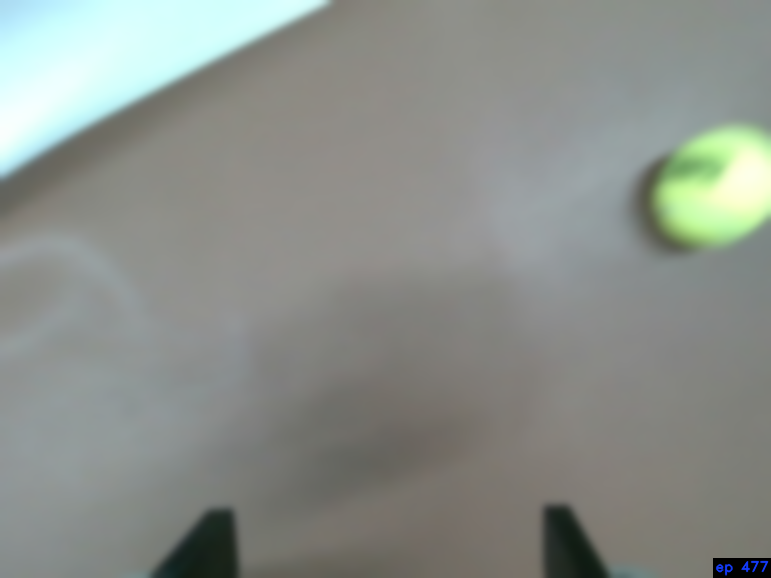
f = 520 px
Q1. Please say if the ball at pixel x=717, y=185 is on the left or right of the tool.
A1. right

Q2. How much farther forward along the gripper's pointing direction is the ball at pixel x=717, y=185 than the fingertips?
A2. roughly 0.147m

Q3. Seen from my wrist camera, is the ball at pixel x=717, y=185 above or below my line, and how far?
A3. 0.124m up

